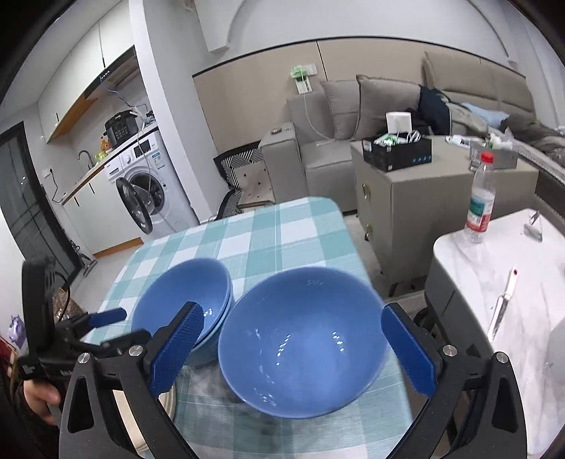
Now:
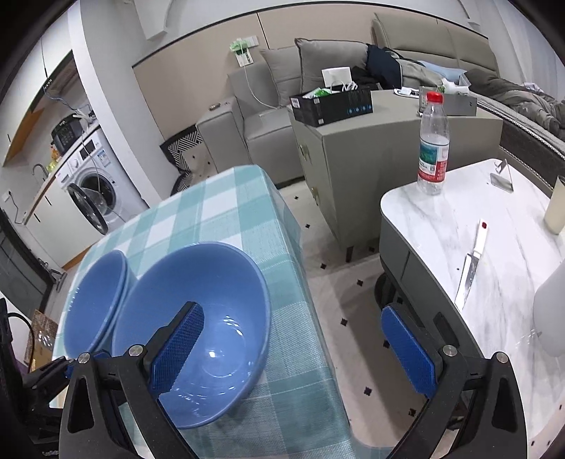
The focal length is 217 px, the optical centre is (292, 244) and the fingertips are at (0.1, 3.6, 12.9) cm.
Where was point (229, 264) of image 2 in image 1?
[346, 289]
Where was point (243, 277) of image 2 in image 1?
[359, 302]
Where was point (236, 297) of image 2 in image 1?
[347, 318]
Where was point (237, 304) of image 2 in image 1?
[347, 324]
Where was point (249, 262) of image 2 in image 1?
[370, 291]
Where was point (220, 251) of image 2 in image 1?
[338, 277]
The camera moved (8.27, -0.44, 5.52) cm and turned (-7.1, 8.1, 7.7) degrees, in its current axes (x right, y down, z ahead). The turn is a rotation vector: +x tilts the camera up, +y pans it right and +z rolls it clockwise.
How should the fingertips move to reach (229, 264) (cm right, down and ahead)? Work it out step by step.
In image 1: (346, 289)
Lens distortion: small
Without the rotation = (346, 289) rotated by (7.1, -8.1, -7.7) degrees = (317, 255)
Shift in x = 317 - 229 = 88 px
Pixels from centre = 317 - 292 = 25 px
Depth = (focal length * move right - pixels from centre * move ahead) / shift = (217 * 8.27 - 25 * 5.52) / 88 = (1794.59 - 138) / 88 = 1656.59 / 88 = 18.8 cm
Right of the camera: about -5.6 cm
Down from the camera: about 1.8 cm
From the fingertips = (right, down, depth) - fingertips = (-5.6, 1.8, 18.8) - (0.1, 3.6, 12.9) = (-5.7, -1.8, 5.9) cm
Would the fingertips close on that exact spot? no
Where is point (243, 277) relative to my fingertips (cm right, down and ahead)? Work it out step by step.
In image 1: (359, 302)
Lens distortion: small
Without the rotation = (359, 302) rotated by (7.1, -8.1, -7.7) degrees = (330, 266)
Shift in x = 330 - 243 = 87 px
Pixels from centre = 330 - 292 = 38 px
Depth = (focal length * move right - pixels from centre * move ahead) / shift = (217 * 8.27 - 38 * 5.52) / 87 = (1794.59 - 209.76) / 87 = 1584.83 / 87 = 18.2 cm
Right of the camera: about -4.3 cm
Down from the camera: about 2.8 cm
From the fingertips = (right, down, depth) - fingertips = (-4.3, 2.8, 18.2) - (0.1, 3.6, 12.9) = (-4.4, -0.8, 5.3) cm
Would the fingertips close on that exact spot? no
